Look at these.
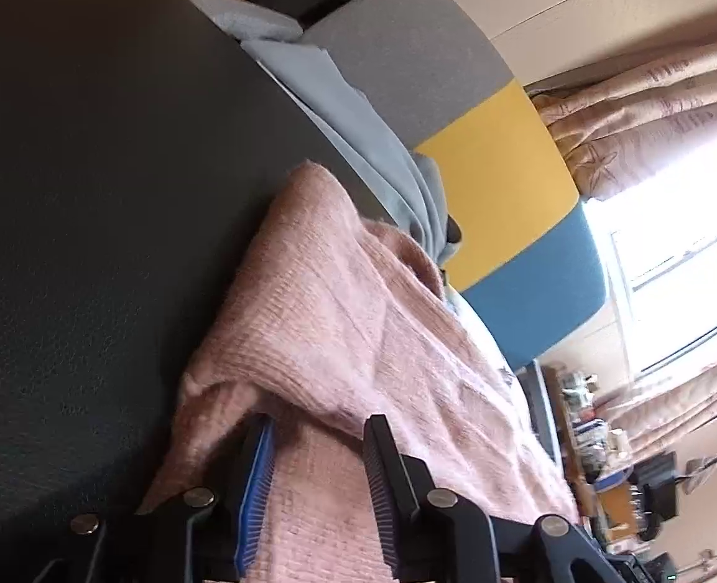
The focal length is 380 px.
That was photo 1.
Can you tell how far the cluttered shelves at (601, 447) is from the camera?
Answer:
1259 millimeters
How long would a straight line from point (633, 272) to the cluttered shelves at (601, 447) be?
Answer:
730 millimeters
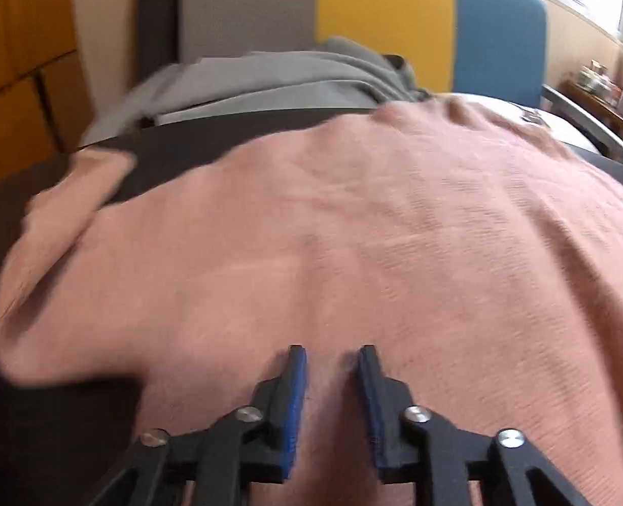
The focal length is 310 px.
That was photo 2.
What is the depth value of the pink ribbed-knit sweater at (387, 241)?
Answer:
159 millimeters
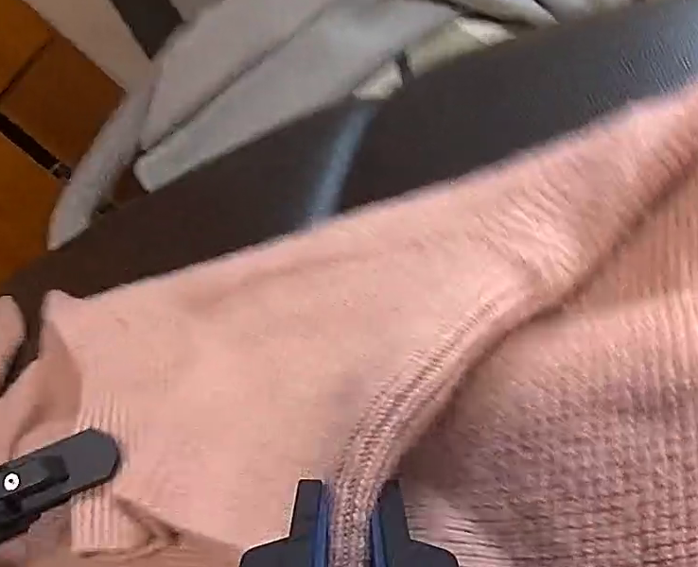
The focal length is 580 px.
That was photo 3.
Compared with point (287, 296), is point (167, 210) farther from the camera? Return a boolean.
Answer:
True
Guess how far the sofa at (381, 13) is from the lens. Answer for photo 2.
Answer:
620 millimeters
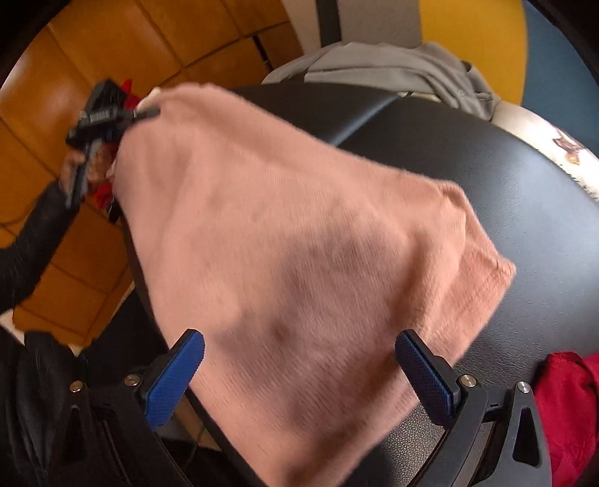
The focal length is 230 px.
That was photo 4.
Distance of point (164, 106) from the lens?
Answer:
229 millimeters
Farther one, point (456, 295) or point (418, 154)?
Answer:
Point (418, 154)
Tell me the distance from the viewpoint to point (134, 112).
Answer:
214 millimeters
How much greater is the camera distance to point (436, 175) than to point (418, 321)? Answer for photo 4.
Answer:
91 millimeters
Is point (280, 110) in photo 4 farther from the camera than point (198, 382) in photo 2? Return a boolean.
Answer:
True
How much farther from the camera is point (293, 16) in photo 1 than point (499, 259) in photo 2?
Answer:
583 millimeters
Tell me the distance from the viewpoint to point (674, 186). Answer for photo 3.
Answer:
124 millimeters
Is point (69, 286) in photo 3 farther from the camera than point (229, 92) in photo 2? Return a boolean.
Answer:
False
